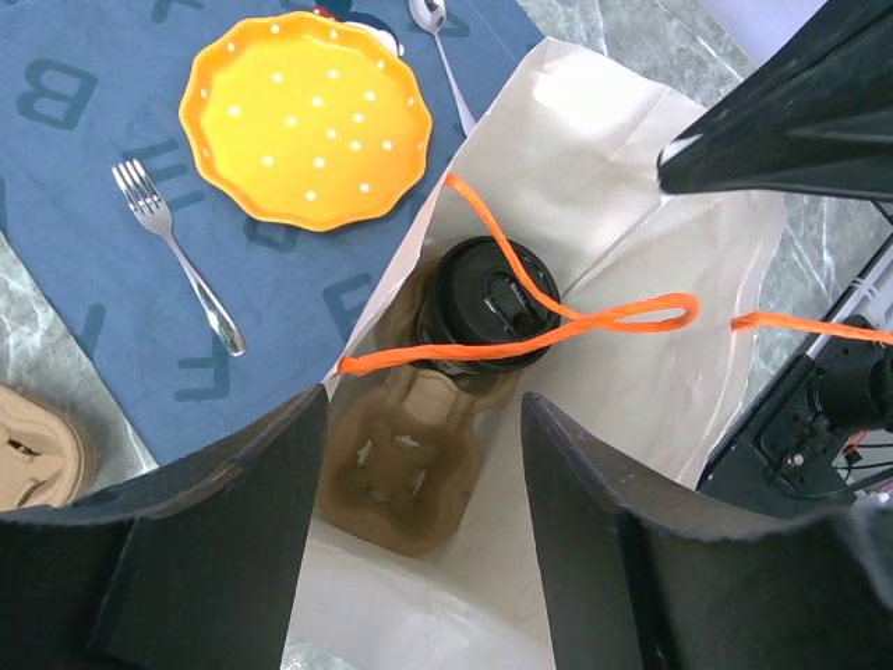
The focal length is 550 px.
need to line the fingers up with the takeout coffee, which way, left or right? right
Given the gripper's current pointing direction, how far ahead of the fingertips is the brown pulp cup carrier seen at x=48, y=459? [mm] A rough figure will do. 69mm
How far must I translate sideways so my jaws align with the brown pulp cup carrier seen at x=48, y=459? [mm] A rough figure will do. 239mm to the left
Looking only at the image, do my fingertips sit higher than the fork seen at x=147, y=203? no
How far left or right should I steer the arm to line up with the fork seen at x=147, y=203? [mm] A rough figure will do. 224mm to the left
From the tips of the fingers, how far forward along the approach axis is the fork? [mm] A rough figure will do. 257mm
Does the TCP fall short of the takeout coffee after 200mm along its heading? no
